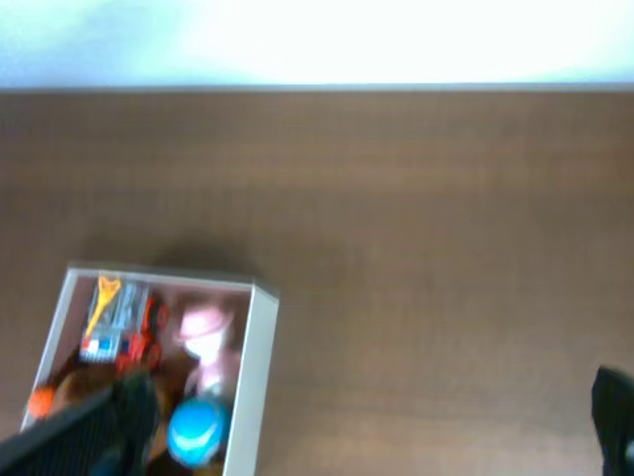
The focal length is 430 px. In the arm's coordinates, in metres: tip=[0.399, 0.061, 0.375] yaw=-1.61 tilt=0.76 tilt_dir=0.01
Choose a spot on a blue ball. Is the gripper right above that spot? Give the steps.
Blue ball: at (198, 427)
Spot straight below the gripper: (380, 385)
Offset right in the picture ~ -0.160 m
Offset up in the picture ~ -0.037 m
Picture right, in the arm's axes = (cos(yaw), sin(yaw)) = (cos(-1.61), sin(-1.61)) = (-0.039, -0.999)
Picture up, in the arm's axes = (-sin(yaw), cos(yaw)) = (0.999, -0.039)
Move = offset right * picture right + offset up * picture up = -0.160 * (-0.039, -0.999) + (-0.037) * (0.999, -0.039) = (-0.031, 0.161) m
Goal = tip + move = (0.399, 0.061) + (-0.031, 0.161) = (0.368, 0.222) m
Length of the move = sqrt((-0.031)**2 + 0.161**2) = 0.164 m
Lined up (within 0.02 m)? 0.164 >= 0.02, so no
